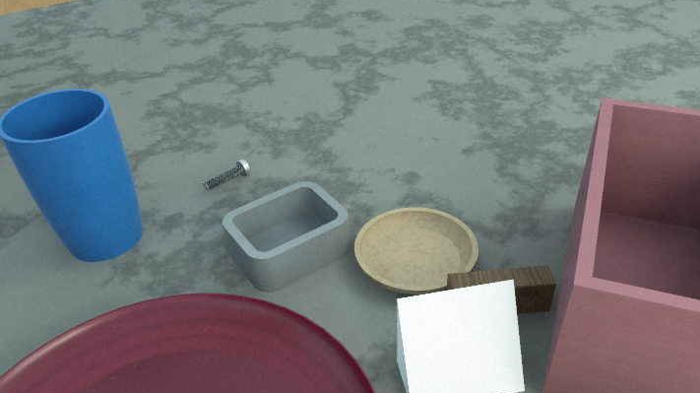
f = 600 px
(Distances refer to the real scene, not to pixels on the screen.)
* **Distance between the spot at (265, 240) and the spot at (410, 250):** 0.11 metres
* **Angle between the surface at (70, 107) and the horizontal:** 90 degrees
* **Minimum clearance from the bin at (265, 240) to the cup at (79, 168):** 0.07 metres
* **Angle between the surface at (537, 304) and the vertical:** 0 degrees
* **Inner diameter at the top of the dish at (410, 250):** 0.08 metres
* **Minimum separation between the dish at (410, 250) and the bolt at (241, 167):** 0.13 metres
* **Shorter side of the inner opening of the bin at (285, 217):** 0.05 metres
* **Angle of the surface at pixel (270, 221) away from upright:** 1 degree
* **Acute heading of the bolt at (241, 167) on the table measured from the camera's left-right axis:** 42 degrees
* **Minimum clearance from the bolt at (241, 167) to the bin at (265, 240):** 0.07 metres
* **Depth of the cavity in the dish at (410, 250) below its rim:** 0.01 metres
